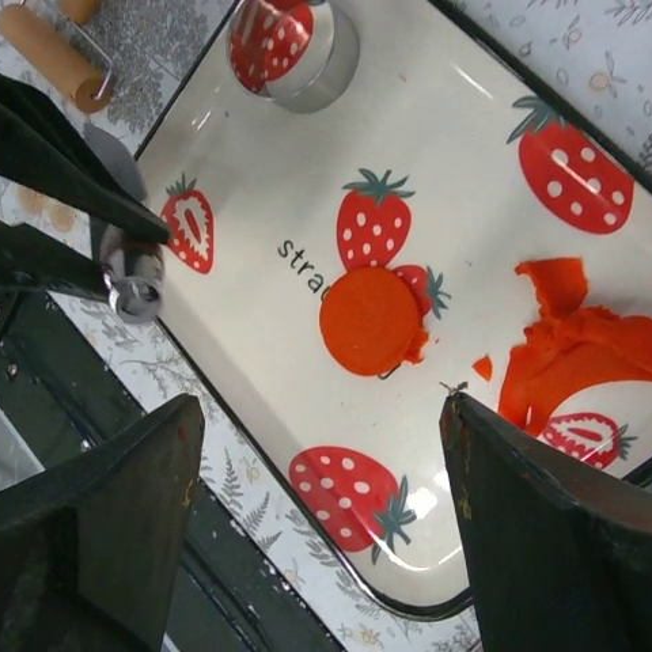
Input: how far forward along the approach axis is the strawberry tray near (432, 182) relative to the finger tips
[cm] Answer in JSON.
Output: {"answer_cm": 19.2}
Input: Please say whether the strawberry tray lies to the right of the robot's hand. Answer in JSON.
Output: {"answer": true}
